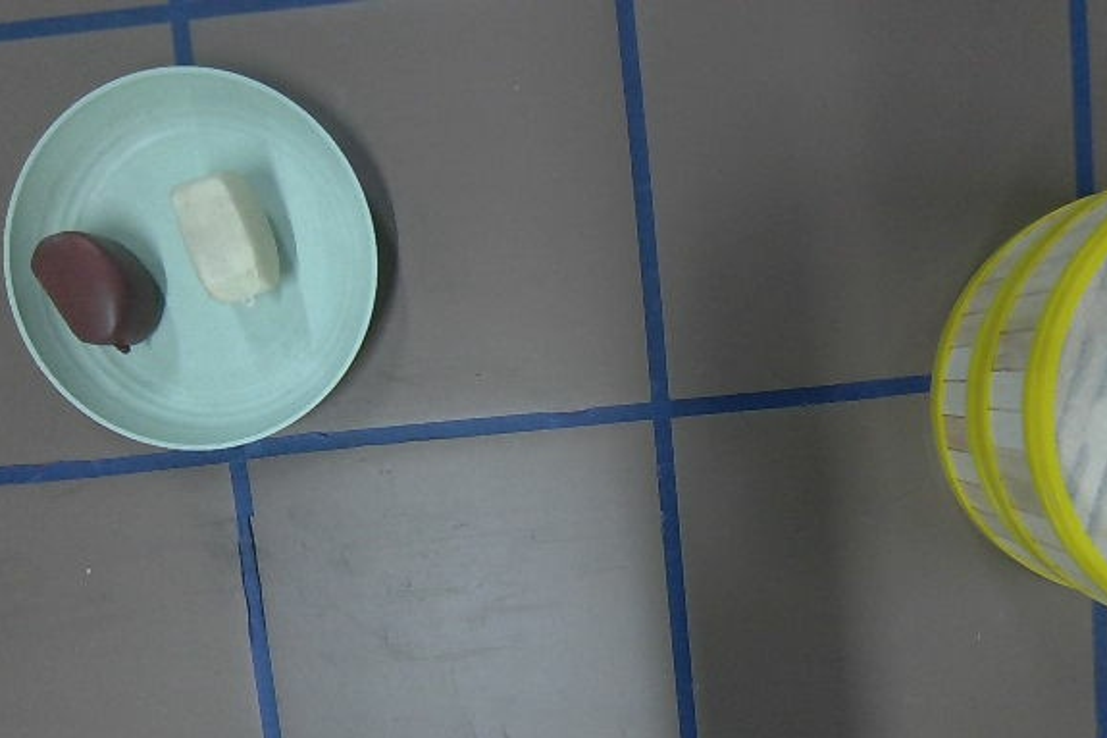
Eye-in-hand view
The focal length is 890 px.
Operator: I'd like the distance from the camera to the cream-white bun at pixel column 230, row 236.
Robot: The depth is 45.0 cm.
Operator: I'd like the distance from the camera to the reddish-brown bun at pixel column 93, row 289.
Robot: The depth is 45.7 cm.
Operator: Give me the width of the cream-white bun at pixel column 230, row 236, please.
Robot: I'd put it at 4.5 cm.
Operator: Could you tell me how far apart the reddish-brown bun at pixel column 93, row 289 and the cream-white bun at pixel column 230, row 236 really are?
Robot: My estimate is 7.9 cm.
